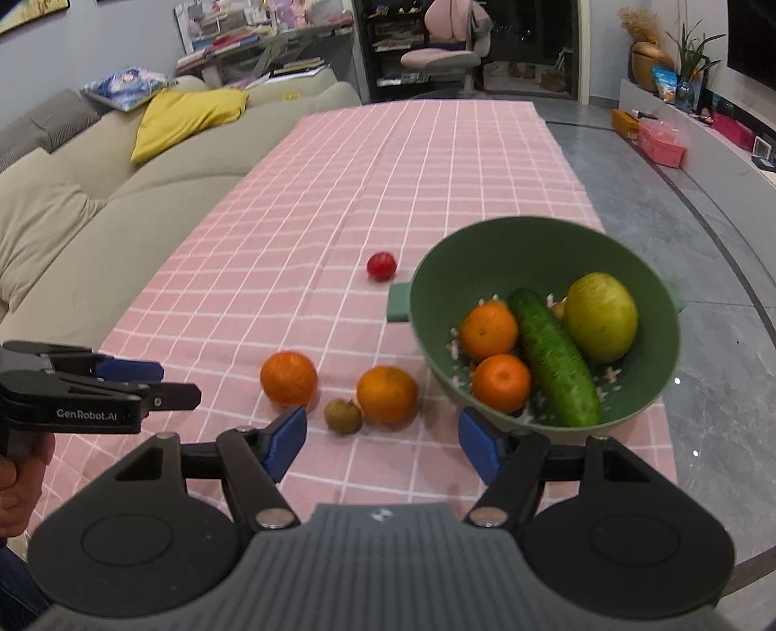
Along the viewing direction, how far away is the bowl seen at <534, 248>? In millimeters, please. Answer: 295 millimeters.
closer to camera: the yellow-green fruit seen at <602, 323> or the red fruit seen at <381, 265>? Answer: The yellow-green fruit.
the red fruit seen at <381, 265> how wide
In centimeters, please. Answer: 3.1 centimeters.
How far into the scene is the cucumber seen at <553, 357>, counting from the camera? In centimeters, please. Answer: 22.9 centimeters.
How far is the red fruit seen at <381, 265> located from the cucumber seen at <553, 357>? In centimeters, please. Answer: 19.9 centimeters.
